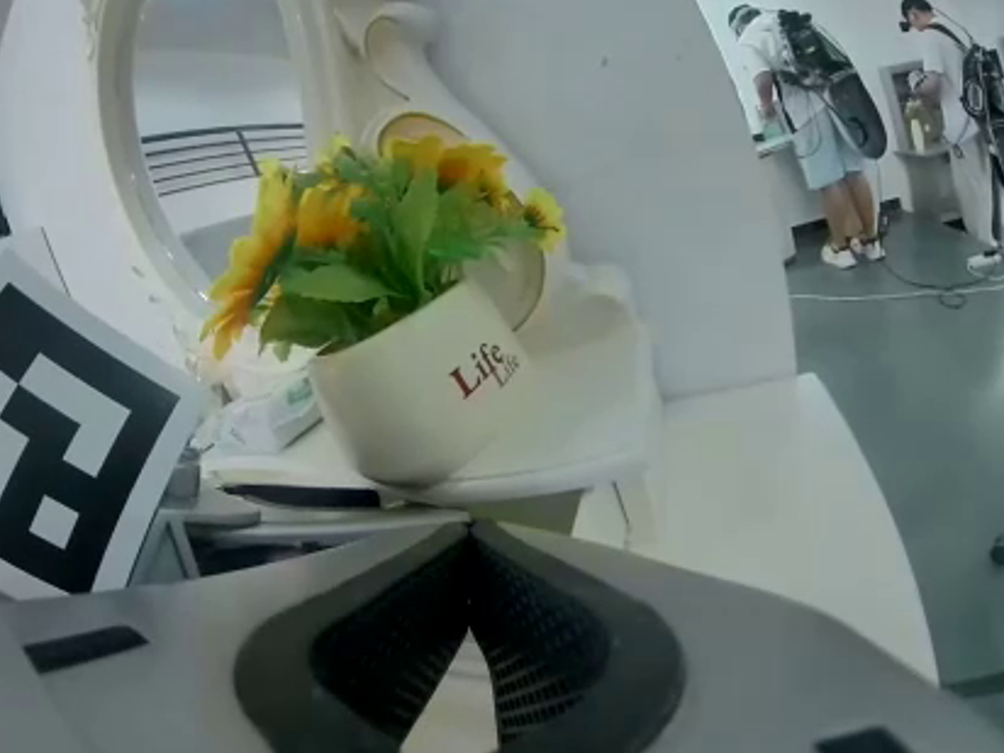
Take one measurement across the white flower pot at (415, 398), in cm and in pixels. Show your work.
Real span ≈ 7.3 cm
Edges: (395, 325), (464, 462)
Apparent span = √((464 − 395)² + (462 − 325)²) = 153 px
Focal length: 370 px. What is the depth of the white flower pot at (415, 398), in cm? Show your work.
Depth = focal length × real span ÷ apparent span = 370 × 7.3 ÷ 153 = 17.7 cm
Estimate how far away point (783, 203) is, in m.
1.976
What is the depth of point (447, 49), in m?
0.228
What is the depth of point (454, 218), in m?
0.184
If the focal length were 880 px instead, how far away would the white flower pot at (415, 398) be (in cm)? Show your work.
Depth = focal length × real span ÷ apparent span = 880 × 7.3 ÷ 153 = 42.0 cm
